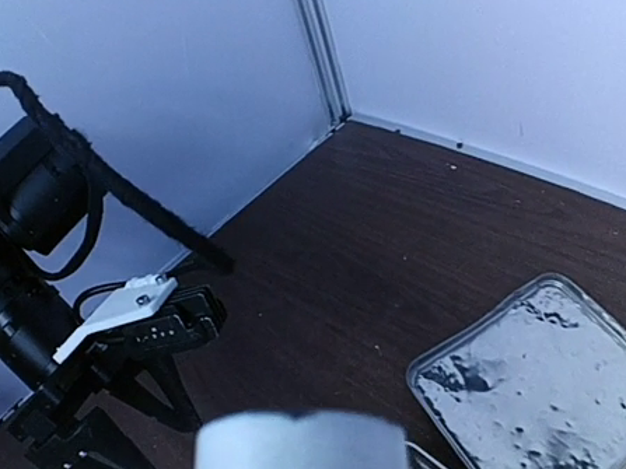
In camera coordinates, the spot at pixel column 226, row 233 has a depth of sixty centimetres.
The camera depth at the spot at pixel column 584, row 427 is thirty-two centimetres.
When the spot at pixel column 597, row 252 and the spot at pixel column 115, row 462 are compared by distance to the camera, the closer is the spot at pixel column 115, row 462.
Measured from the camera, the closer of the spot at pixel column 357, row 38 and the spot at pixel column 163, row 287 is the spot at pixel column 163, row 287.
The spot at pixel column 163, row 287 and the spot at pixel column 500, row 133 are forty-nine centimetres apart.
The camera sees the spot at pixel column 500, row 133 at a depth of fifty-seven centimetres.
